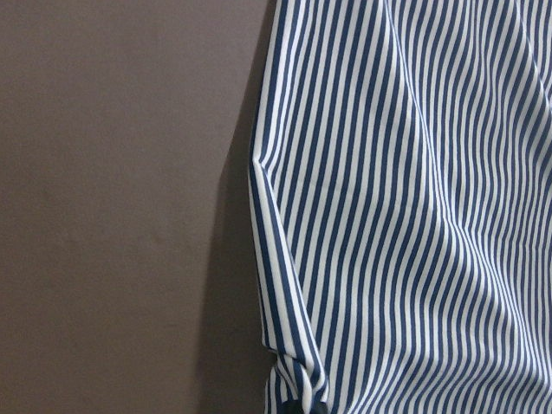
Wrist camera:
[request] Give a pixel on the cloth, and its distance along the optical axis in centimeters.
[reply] <406, 216>, 21cm
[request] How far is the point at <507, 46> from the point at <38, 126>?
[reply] 26cm
